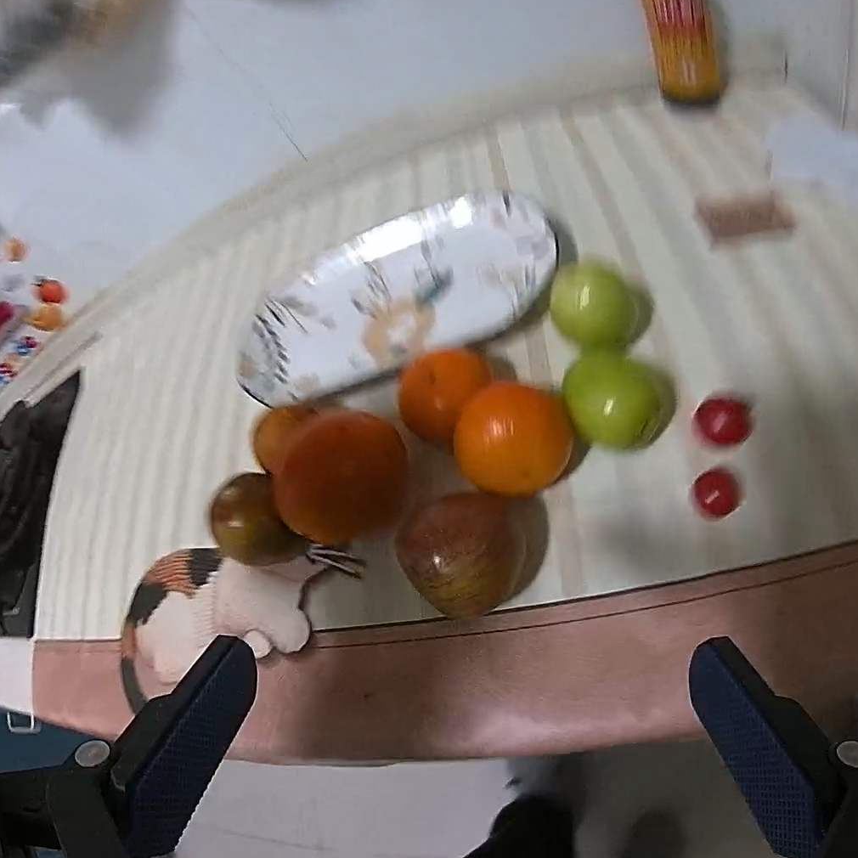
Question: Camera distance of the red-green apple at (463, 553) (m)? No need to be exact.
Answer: 0.25

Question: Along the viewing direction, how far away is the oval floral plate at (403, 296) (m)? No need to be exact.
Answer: 0.39

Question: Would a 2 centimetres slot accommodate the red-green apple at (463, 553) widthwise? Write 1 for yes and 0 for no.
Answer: 0

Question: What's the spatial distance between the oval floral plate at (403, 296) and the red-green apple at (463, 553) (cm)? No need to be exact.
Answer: 24

